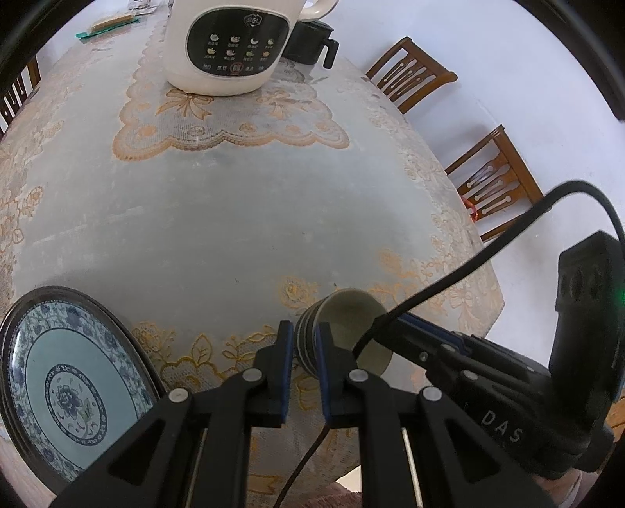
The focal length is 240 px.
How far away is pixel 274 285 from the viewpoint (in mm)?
181

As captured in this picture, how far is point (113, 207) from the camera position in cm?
14.4

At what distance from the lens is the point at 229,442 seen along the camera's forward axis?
44 mm

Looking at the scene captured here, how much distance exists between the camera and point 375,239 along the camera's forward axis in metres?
0.250

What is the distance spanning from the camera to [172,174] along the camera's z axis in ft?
0.586

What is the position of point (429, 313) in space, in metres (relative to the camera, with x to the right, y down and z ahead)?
(0.135, 0.066, 0.246)

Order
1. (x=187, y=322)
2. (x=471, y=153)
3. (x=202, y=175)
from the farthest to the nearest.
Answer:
(x=471, y=153)
(x=202, y=175)
(x=187, y=322)

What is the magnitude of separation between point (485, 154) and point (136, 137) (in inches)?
43.75

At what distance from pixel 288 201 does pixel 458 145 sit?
1106 mm

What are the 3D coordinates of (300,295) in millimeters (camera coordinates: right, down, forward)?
(-9, 33, 188)

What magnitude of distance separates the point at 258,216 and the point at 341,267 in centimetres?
8.5

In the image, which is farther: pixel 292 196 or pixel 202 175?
pixel 292 196

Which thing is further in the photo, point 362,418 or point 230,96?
point 230,96

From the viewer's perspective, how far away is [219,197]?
0.190 metres

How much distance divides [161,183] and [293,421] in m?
0.220

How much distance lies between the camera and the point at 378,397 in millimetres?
64

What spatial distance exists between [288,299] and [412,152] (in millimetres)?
374

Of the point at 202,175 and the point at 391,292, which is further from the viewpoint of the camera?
the point at 391,292

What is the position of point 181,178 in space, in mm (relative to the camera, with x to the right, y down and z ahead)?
(-114, -68, 181)

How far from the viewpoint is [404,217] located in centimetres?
29.2

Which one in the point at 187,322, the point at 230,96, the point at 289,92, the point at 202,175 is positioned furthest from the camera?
the point at 289,92

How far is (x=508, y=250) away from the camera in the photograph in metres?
0.787

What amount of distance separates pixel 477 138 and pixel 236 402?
1.231 metres
